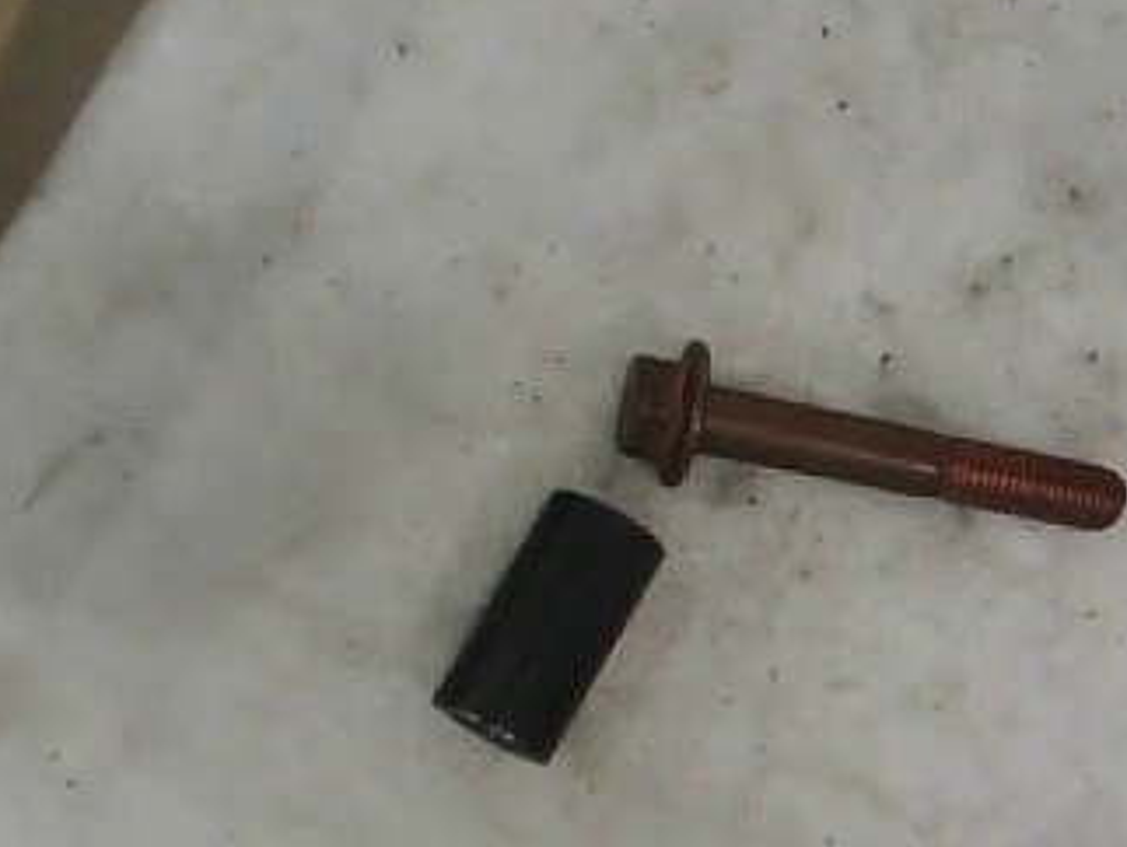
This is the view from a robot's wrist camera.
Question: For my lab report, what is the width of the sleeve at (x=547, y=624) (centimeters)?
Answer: Approximately 1.7 cm.

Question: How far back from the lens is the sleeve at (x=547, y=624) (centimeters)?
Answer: It's about 22.3 cm away.

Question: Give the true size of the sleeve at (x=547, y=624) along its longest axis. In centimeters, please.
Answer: Maybe 3.5 cm.

